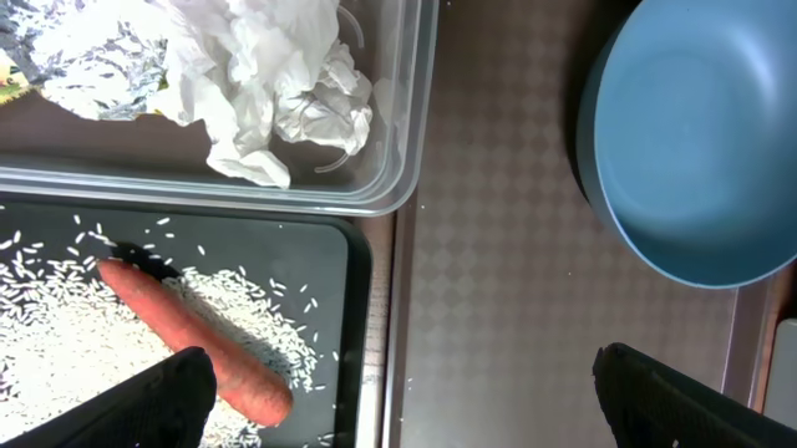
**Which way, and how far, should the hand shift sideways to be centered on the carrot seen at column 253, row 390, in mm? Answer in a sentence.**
The side-to-side move that centers the gripper on the carrot seen at column 253, row 390 is 82 millimeters left.

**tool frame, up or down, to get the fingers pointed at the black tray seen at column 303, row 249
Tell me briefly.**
You'd move down.

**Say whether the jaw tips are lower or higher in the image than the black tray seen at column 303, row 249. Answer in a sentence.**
The jaw tips are lower in the image.

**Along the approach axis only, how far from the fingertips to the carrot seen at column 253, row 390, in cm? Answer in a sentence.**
Counting only the direction the gripper points, the carrot seen at column 253, row 390 is ahead of the jaw tips by 9.0 centimeters.

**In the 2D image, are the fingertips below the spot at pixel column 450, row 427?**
No.

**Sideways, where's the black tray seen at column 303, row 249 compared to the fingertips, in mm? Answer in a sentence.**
The lateral shift required before the jaws line up with the black tray seen at column 303, row 249 is 60 millimeters left.

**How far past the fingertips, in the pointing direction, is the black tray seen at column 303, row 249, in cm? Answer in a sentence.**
Along the gripper's pointing direction, the black tray seen at column 303, row 249 lies ahead of the fingertips by 14.5 centimeters.

